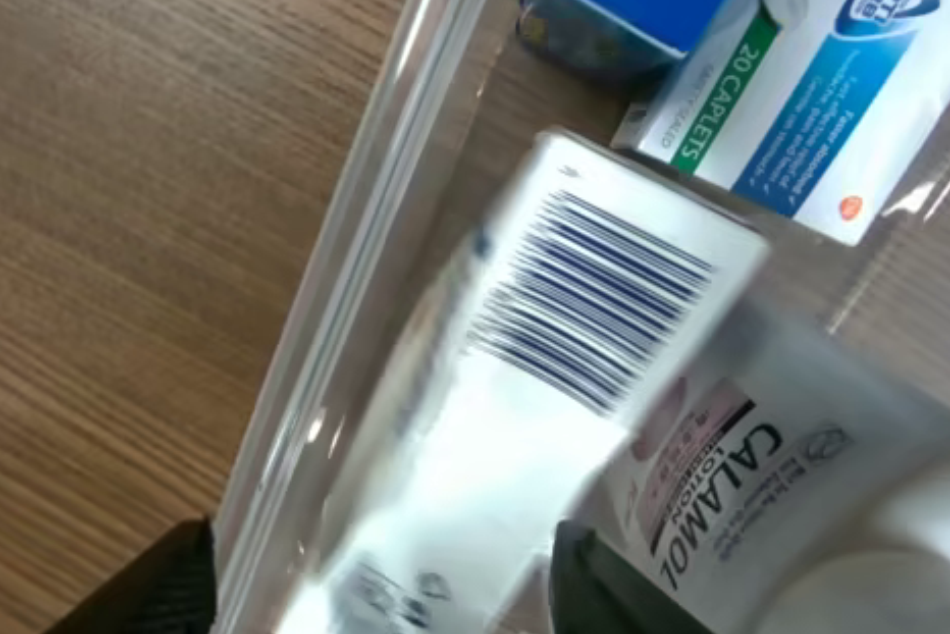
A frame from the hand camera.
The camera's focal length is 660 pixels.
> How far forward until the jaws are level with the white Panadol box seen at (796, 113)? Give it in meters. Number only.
0.062
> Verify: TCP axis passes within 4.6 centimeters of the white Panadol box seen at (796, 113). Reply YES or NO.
NO.
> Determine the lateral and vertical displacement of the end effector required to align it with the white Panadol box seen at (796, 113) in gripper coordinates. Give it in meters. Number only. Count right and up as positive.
[0.080, 0.053]
